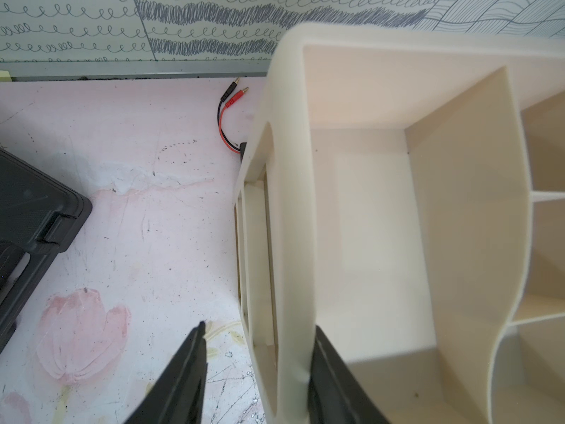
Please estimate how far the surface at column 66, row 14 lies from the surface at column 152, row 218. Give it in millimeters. 254
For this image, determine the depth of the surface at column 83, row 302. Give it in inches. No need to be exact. 11
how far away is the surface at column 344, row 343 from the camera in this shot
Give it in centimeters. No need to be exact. 17
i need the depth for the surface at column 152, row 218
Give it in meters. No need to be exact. 0.31
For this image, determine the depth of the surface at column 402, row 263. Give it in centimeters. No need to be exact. 17
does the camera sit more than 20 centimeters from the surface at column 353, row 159 no
